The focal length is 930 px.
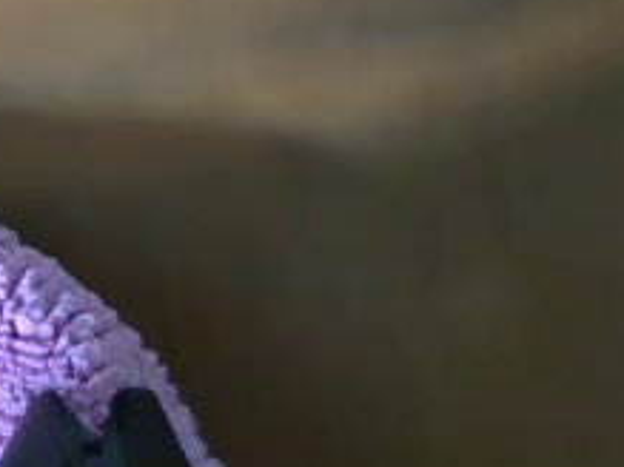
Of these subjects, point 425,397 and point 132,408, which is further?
point 425,397

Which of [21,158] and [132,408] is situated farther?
[21,158]

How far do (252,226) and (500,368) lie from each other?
0.116 ft

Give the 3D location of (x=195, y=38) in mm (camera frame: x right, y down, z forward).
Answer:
(-17, -29, 134)

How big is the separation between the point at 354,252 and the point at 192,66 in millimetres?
35

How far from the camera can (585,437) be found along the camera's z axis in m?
0.120

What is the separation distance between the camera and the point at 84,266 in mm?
136

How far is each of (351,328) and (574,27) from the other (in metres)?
0.047

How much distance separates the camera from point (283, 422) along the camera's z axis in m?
0.127

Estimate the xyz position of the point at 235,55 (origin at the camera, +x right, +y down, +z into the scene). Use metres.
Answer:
(-0.011, -0.026, 0.133)

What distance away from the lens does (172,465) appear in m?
0.078

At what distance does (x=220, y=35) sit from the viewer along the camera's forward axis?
0.439 feet

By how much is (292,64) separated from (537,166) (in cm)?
3.4

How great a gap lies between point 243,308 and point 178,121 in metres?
0.029

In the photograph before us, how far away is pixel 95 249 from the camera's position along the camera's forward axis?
0.445 feet

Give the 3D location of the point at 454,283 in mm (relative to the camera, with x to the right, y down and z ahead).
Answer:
(17, 6, 124)

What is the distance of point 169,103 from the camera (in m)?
0.135

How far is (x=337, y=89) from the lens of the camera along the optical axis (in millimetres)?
129

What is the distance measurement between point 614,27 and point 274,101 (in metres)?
0.043

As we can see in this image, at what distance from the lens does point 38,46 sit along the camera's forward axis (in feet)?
0.461
